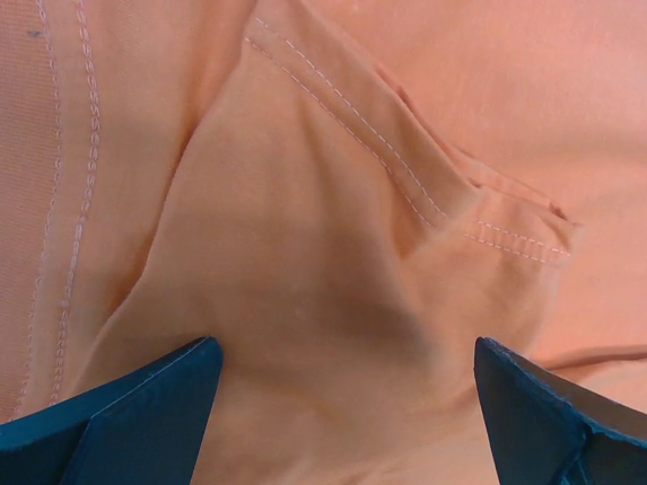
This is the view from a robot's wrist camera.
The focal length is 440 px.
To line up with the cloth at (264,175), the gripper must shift left.
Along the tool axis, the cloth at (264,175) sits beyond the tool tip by 1.1 inches.
